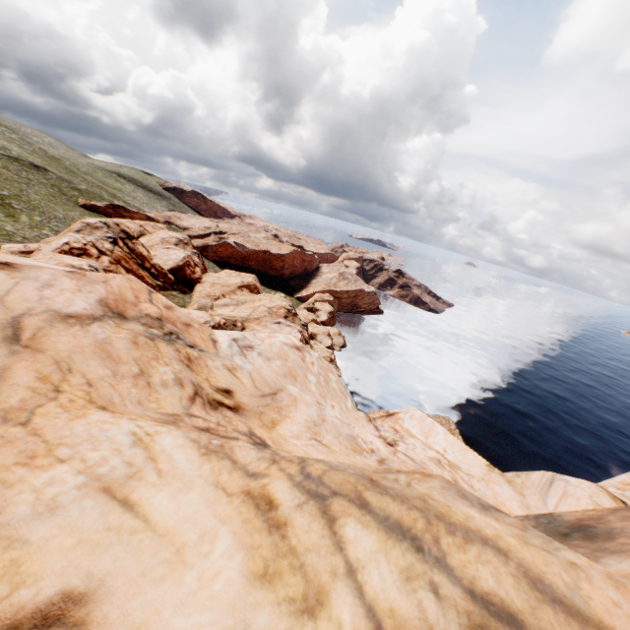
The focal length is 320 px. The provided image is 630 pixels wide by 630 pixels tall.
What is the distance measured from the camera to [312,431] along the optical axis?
9.73m

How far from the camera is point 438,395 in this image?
56.8 meters

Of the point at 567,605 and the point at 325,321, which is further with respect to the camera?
the point at 325,321

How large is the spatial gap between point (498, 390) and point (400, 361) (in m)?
21.0

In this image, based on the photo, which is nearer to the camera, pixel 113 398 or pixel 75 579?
pixel 75 579

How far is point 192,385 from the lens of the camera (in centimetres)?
841

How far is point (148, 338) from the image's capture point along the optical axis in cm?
866

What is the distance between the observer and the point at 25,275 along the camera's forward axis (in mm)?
7457

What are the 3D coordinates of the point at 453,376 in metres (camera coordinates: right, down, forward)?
(28.81, 12.82, 65.62)

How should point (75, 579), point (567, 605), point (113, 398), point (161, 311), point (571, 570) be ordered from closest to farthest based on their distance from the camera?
1. point (75, 579)
2. point (567, 605)
3. point (571, 570)
4. point (113, 398)
5. point (161, 311)

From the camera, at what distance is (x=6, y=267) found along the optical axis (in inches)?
289

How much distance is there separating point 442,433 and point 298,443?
9764 millimetres

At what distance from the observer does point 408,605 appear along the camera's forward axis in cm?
374

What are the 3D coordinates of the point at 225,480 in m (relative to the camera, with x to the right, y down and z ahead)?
(-1.53, 2.84, 5.39)

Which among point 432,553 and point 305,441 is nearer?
point 432,553

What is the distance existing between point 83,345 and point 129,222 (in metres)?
63.0

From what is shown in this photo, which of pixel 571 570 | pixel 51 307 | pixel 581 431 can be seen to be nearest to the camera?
pixel 571 570

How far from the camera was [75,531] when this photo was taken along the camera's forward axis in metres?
3.89

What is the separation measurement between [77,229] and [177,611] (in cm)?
4986

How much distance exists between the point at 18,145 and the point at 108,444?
309ft

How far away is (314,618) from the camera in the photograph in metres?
3.56

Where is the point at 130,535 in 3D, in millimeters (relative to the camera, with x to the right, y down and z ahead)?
(-2385, 2843, 4070)

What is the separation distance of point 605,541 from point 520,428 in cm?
5868
